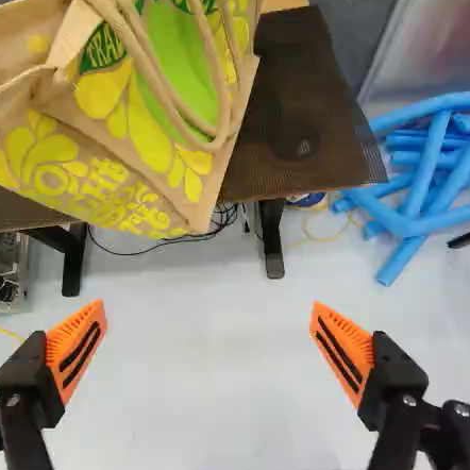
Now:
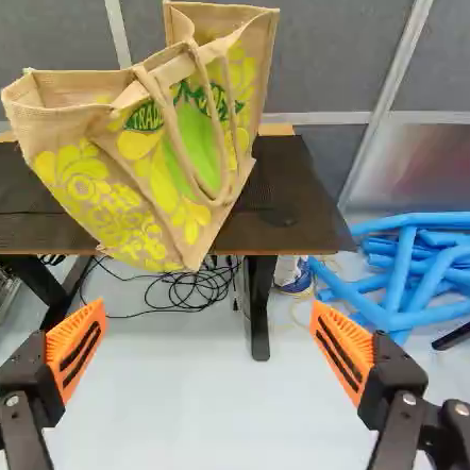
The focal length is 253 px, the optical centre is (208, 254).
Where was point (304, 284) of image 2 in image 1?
[318, 197]
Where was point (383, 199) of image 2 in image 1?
[416, 78]
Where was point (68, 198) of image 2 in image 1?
[41, 196]
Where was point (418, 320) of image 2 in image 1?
[438, 224]
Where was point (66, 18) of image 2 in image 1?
out of view
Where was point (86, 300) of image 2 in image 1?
[99, 243]
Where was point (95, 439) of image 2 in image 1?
[139, 359]
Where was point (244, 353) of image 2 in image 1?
[259, 273]
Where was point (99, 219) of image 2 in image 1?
[85, 206]
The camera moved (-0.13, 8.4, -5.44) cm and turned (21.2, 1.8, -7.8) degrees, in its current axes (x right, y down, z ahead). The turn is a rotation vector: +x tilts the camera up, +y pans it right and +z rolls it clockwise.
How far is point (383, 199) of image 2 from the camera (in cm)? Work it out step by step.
Match in image 1: (416, 78)
Lens distortion: too large to triangulate
Depth by eye ≈ 118.4 cm
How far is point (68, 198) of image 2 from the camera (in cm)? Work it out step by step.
Match in image 1: (41, 196)
Lens distortion: small
Corrected for the turn = (41, 196) rotated by (-21.2, -1.8, 7.8) degrees = (38, 268)
Parallax in y = 268 - 198 = 70 px
Pixels from centre = 268 - 254 = 14 px
Depth = (focal length · move down - pixels from centre · move ahead) / parallax = (253 · 8.4 - 14 · (-5.44)) / 70 = (2125.2 - (-76.16)) / 70 = 2201.36 / 70 = 31.4 cm
